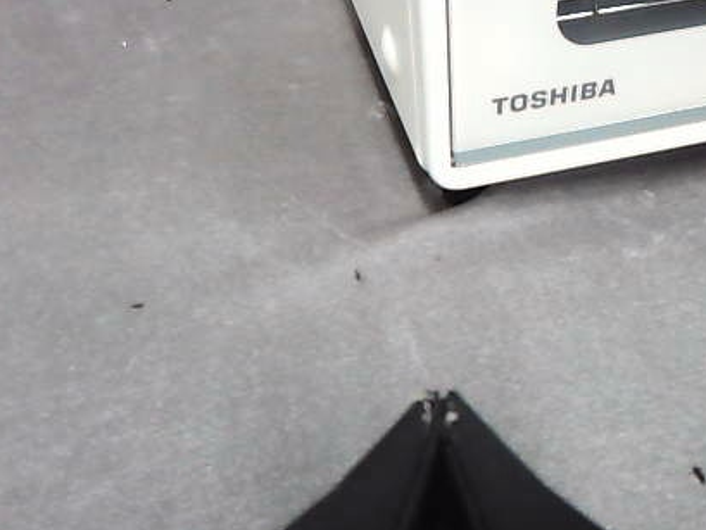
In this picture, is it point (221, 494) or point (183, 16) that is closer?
point (221, 494)

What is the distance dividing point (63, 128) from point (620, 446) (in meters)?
0.27

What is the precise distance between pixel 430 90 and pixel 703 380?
0.384 ft

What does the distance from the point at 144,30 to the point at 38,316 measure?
201 millimetres

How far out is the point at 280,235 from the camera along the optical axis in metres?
0.28

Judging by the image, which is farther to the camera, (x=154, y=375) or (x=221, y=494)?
(x=154, y=375)

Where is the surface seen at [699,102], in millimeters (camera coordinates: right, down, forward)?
(116, -55, 252)

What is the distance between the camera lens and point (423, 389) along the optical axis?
22.8 centimetres

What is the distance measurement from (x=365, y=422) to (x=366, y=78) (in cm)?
18.8

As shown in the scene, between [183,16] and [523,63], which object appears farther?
[183,16]

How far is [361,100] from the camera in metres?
0.35

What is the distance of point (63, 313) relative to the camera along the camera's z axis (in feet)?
0.88

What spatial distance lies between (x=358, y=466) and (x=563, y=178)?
0.704ft

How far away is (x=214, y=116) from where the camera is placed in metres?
0.35

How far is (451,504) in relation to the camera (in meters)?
0.10

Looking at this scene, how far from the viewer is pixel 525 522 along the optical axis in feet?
0.28

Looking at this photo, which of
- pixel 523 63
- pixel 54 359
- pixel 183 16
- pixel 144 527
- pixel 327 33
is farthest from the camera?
pixel 183 16

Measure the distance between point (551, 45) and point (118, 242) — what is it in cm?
16.5

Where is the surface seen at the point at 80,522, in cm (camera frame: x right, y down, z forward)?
(-6.9, 6.6, 21.1)

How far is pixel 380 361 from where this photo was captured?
0.24 m

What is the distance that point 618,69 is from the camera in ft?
0.78

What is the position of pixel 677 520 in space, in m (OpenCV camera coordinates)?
(0.081, 0.064, 0.189)

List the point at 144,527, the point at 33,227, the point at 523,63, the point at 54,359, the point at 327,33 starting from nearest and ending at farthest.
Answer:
the point at 144,527, the point at 523,63, the point at 54,359, the point at 33,227, the point at 327,33
